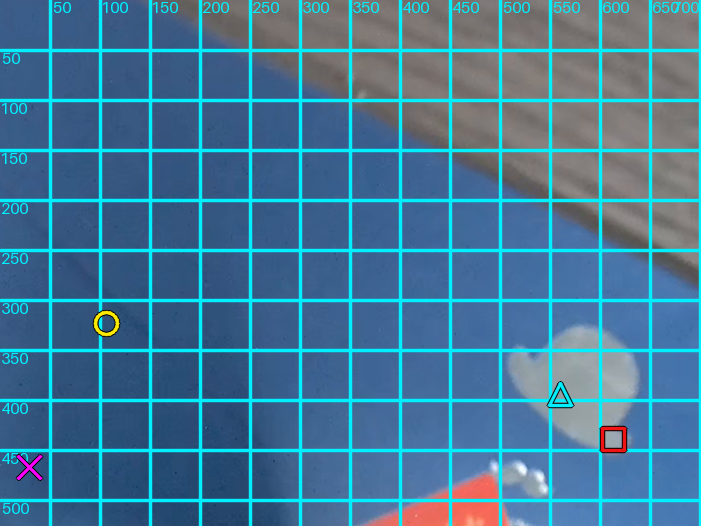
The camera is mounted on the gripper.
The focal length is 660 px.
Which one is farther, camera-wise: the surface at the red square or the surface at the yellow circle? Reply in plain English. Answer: Ranking the surface at the red square and the surface at the yellow circle by depth, the farther comes out as the surface at the red square.
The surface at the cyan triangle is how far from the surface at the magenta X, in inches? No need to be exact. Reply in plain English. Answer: Going straight from the surface at the magenta X to the surface at the cyan triangle covers 3in.
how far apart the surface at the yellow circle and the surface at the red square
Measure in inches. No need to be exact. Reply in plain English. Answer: The segment joining the surface at the yellow circle and the surface at the red square has a length of 3in.
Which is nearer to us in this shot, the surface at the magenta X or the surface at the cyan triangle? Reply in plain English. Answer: In the depth comparison of the surface at the magenta X and the surface at the cyan triangle, the closer one is the surface at the magenta X.
